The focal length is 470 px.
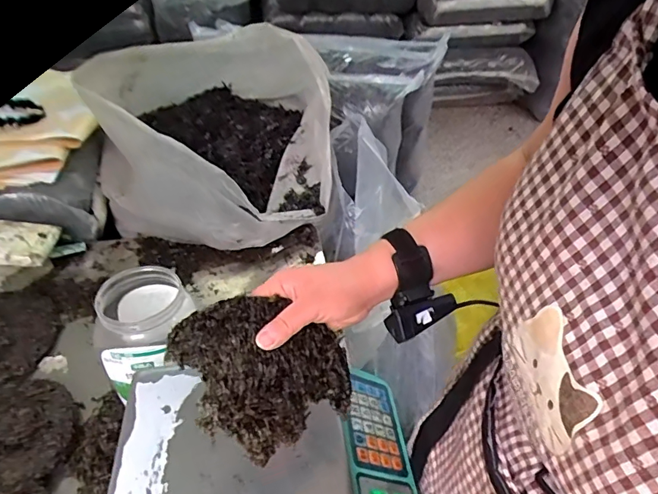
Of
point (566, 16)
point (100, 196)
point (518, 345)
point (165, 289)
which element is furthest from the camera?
point (566, 16)

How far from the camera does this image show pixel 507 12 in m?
2.534

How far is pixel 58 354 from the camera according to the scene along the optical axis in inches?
30.78

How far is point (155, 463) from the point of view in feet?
1.526

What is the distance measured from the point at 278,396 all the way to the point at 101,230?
2.499 feet

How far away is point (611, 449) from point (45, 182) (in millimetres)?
1066

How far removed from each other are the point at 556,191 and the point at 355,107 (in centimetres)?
110.1

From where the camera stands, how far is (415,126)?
1.489 m

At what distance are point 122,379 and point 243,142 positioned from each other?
674 mm

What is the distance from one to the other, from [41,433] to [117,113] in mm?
579

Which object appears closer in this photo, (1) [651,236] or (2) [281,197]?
(1) [651,236]

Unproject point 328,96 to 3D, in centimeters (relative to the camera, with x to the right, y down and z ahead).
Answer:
(-0.2, -34.3, 107.8)

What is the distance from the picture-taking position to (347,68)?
4.637 feet

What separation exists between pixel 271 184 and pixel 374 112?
1.306 ft

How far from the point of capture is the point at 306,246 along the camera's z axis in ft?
3.313

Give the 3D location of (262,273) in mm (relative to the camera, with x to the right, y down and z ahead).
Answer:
(-135, 53, 956)

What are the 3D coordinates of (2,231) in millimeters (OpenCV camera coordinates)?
(-622, -29, 893)

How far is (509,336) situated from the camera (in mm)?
283

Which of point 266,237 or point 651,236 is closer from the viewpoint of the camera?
point 651,236

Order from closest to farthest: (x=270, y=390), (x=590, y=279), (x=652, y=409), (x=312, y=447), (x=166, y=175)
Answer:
(x=652, y=409)
(x=590, y=279)
(x=270, y=390)
(x=312, y=447)
(x=166, y=175)

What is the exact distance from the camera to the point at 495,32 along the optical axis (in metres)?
2.580

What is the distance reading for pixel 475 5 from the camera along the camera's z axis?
8.052 ft

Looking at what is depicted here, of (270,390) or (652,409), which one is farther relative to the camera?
(270,390)
